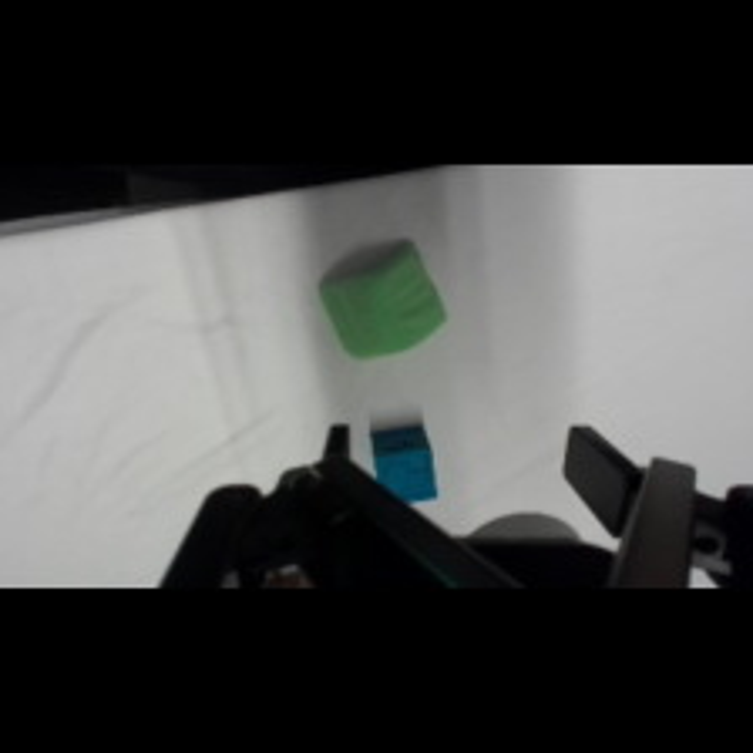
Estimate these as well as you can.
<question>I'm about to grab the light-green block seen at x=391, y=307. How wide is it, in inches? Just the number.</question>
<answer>3.8</answer>
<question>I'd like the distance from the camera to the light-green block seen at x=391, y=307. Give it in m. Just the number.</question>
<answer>0.352</answer>
